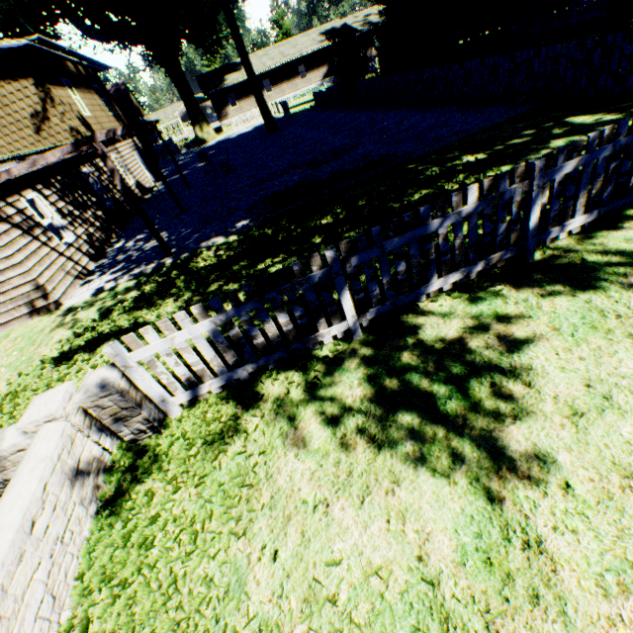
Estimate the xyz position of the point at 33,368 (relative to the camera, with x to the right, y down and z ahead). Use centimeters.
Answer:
(-558, 102, 623)

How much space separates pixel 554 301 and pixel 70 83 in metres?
22.4

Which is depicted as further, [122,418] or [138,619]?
[122,418]

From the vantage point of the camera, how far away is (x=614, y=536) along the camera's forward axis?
2.01 m

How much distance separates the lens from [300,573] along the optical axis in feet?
7.82

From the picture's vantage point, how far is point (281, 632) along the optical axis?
2156mm

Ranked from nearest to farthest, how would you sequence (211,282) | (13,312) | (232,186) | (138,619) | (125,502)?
(138,619) < (125,502) < (211,282) < (13,312) < (232,186)

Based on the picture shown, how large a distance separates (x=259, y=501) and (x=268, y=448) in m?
0.52

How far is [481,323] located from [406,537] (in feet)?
7.83

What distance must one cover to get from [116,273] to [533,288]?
1038 centimetres

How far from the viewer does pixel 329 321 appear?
4484mm

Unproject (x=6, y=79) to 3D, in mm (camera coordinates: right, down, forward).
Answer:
(-12713, -9712, 12977)

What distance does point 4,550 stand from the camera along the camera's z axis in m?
2.41

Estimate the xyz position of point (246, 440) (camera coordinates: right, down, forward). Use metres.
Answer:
(-0.76, 1.35, 3.45)

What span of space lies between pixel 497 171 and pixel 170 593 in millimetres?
8285

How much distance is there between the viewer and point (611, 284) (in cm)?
352

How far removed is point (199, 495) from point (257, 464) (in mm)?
610

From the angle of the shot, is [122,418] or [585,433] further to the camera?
[122,418]

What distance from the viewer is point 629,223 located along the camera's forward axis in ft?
13.7

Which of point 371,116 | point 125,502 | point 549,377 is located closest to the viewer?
point 549,377

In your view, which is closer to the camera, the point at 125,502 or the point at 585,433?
the point at 585,433

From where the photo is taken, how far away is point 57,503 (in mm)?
2969

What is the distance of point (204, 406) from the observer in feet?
13.0
